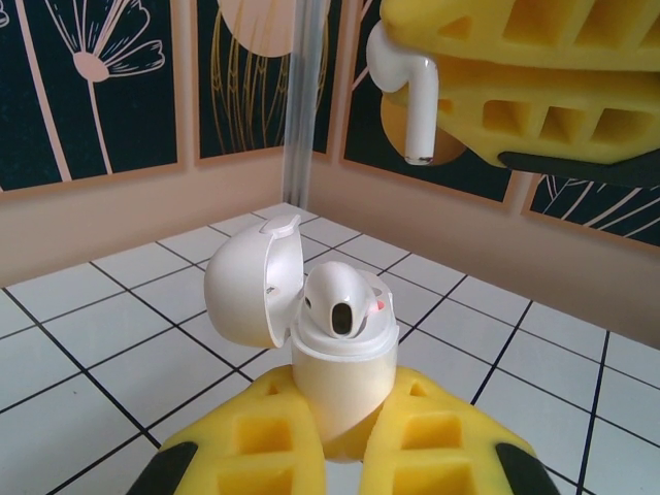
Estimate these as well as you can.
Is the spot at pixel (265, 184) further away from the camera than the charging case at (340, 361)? yes
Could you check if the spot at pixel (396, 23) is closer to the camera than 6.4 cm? no
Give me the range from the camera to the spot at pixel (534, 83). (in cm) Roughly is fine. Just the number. 9
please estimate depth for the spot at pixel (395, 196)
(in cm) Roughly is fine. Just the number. 76
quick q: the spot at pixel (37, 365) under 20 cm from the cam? no
